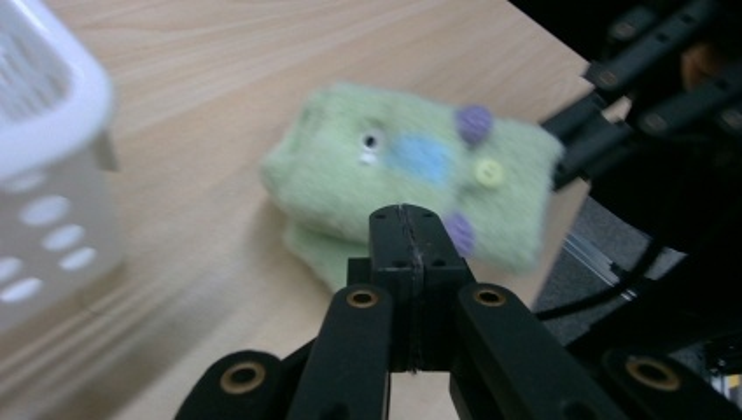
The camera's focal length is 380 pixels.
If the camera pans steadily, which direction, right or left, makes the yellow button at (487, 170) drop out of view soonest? Left
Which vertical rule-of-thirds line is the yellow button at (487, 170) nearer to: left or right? Right
